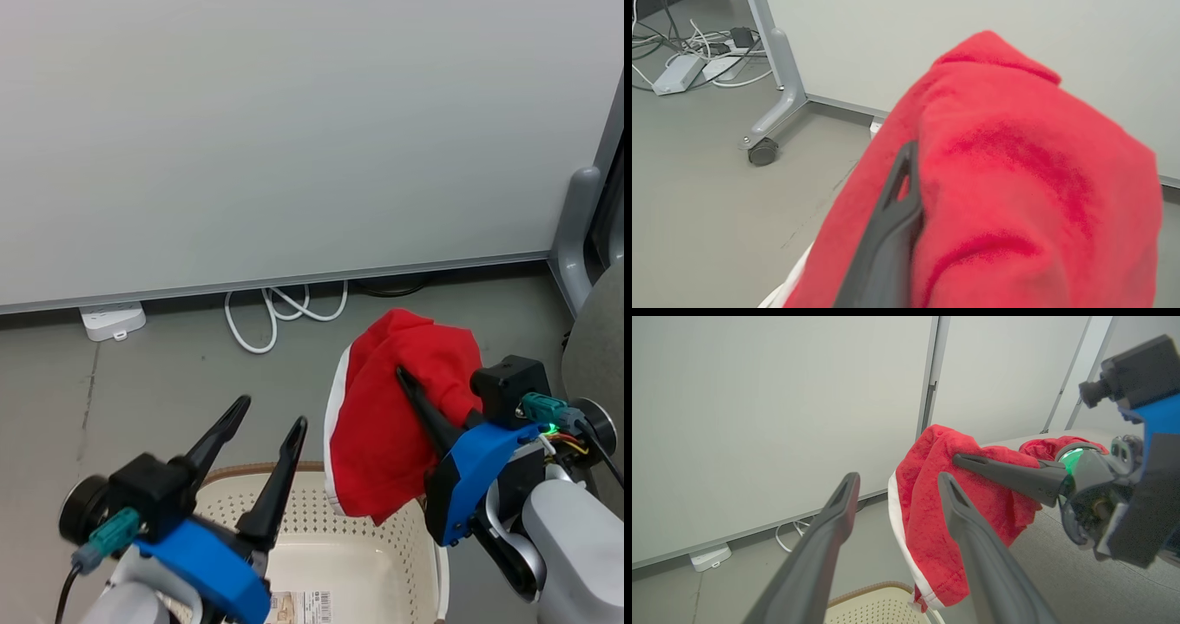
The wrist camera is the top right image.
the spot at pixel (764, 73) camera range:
116.7 cm
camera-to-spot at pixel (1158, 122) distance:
55.6 cm
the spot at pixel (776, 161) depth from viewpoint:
86.0 cm
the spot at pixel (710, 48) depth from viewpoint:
127.3 cm
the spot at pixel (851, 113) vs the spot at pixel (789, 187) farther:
the spot at pixel (851, 113)
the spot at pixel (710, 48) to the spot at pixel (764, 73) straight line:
27.1 cm
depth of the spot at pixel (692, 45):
131.3 cm
